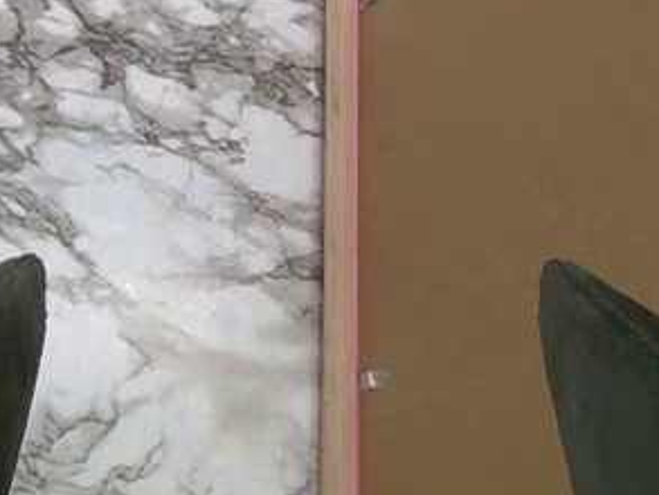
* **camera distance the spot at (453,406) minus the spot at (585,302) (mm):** 272
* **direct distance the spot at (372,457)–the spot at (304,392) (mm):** 44
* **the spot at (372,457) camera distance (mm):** 422
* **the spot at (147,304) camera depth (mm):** 391
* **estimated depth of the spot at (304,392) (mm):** 432
